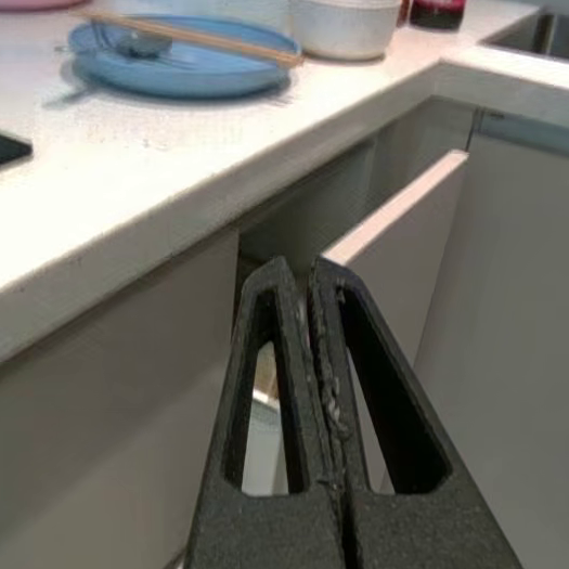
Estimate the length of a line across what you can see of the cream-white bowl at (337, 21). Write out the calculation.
True size ≈ 10.1 cm
Endpoints: (291, 18), (396, 26)
Size in pixels = √((396 - 291)² + (26 - 18)²) = 105 px
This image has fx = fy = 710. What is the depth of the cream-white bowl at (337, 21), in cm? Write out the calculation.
Depth = focal length × true size / size in pixels = 710 × 10.1 / 105 = 68.3 cm
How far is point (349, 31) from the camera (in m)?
0.663
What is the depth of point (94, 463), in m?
0.489
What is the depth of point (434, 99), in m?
0.760
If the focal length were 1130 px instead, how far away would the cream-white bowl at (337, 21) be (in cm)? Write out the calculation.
Depth = focal length × true size / size in pixels = 1130 × 10.1 / 105 = 108.7 cm
